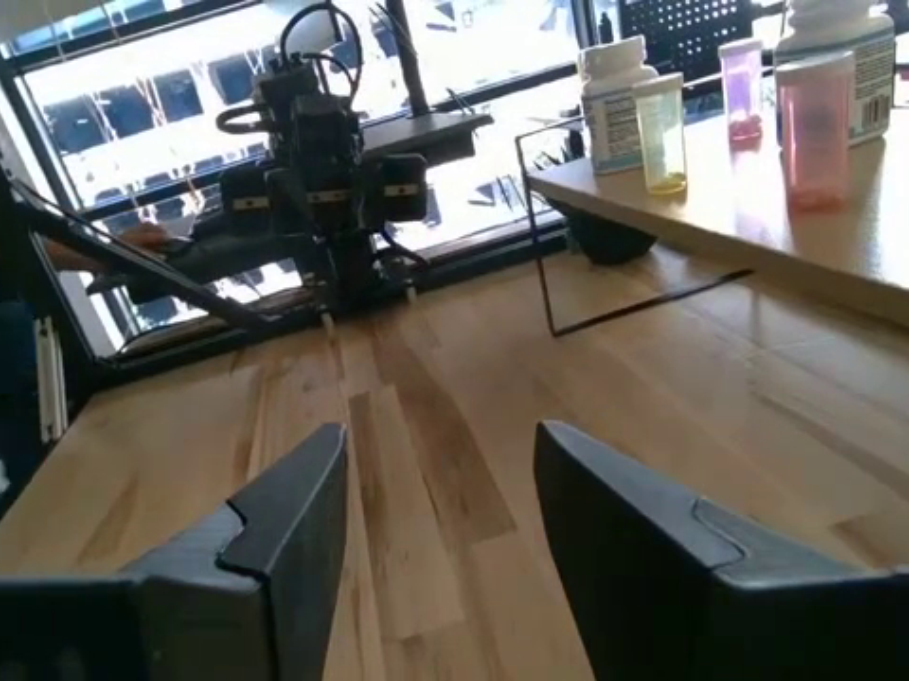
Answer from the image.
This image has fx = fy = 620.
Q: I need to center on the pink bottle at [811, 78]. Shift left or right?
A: right
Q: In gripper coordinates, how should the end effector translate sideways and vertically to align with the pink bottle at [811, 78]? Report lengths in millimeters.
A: right 160 millimeters and up 69 millimeters
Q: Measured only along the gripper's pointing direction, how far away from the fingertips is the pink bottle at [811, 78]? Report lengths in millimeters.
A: 175 millimeters
